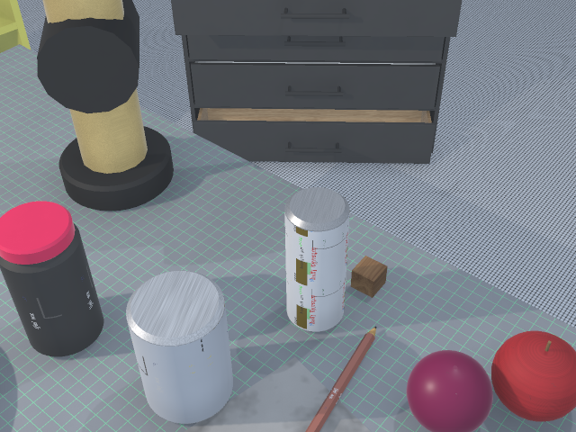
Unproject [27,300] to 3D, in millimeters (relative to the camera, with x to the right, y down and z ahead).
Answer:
(-211, 68, 590)

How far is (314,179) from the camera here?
6.261ft

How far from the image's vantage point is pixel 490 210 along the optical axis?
71.30 inches

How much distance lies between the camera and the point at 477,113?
6.964ft

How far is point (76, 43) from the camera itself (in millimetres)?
661

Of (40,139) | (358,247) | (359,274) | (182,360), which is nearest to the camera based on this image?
(182,360)

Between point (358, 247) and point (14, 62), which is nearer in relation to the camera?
point (358, 247)

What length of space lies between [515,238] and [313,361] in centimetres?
121.4

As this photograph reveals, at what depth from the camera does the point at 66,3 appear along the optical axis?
2.140 ft

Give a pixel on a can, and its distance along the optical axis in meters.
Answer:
(316, 257), 0.593 meters

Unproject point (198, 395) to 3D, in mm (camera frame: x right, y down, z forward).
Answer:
(-70, 140, 567)

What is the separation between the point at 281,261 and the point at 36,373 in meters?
0.25

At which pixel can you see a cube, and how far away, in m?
[368,276], 0.680 m

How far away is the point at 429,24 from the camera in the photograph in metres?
1.57

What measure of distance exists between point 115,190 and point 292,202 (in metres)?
0.26

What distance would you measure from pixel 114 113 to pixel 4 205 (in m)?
0.17

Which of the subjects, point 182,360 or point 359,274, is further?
point 359,274

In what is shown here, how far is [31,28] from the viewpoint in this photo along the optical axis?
2.54m

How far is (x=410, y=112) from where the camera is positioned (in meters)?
2.02
